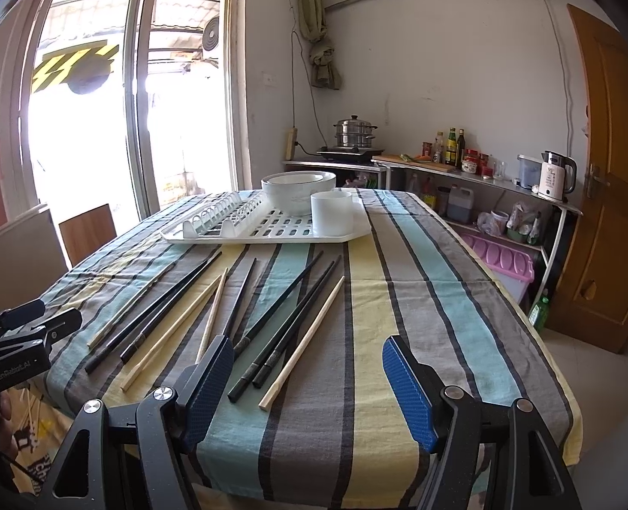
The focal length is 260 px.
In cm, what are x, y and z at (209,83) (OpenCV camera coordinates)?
(-125.2, -212.7, 255.7)

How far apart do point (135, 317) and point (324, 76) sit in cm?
205.3

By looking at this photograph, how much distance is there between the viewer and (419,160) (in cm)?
132.1

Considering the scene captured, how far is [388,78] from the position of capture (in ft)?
5.05

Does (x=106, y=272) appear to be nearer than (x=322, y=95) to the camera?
Yes

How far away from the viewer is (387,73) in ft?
5.00

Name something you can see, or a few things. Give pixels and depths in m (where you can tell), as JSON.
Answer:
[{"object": "counter", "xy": [471, 174]}, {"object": "brown door", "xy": [608, 178]}, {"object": "wooden chopstick", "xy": [304, 343], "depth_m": 0.221}, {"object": "rack", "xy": [244, 234]}]

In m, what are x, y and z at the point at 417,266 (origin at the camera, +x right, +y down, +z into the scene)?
(0.146, 0.015, 0.353)

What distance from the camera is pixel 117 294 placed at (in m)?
0.29

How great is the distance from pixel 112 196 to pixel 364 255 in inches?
53.69

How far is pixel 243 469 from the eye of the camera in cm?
12.3

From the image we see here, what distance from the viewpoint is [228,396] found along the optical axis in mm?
166

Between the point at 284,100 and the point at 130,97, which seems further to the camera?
the point at 284,100

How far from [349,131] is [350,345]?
1.60m

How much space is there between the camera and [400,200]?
26.76 inches

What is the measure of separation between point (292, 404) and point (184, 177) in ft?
13.14

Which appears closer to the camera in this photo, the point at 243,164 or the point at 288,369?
the point at 288,369

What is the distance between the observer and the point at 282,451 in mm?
131
